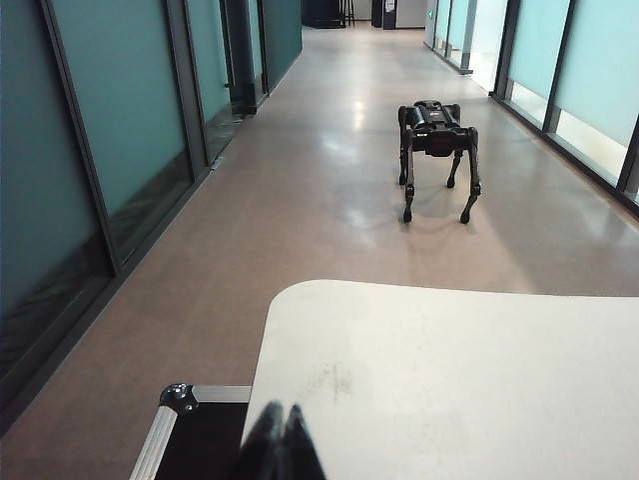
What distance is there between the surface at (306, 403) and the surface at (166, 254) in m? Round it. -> Roughly 1.9 m.
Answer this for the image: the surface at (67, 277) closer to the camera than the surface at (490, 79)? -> Yes.
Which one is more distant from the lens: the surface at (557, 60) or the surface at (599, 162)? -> The surface at (557, 60).
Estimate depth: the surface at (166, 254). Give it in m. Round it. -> Roughly 2.0 m.
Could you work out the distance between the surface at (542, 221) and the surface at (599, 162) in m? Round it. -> Roughly 0.9 m.
